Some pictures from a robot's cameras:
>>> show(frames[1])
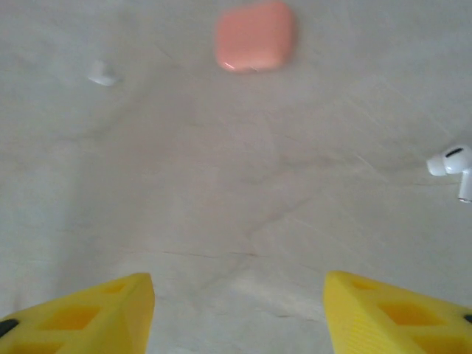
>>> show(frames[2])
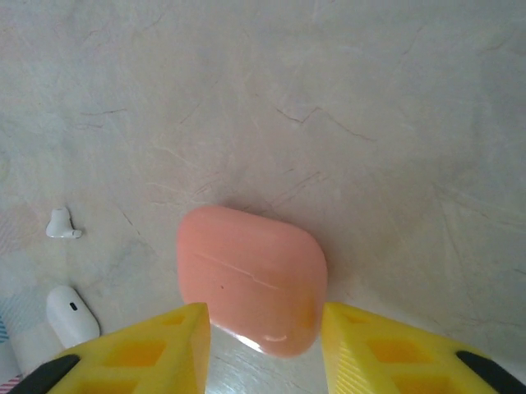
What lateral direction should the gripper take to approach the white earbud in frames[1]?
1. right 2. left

1

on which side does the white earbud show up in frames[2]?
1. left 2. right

1

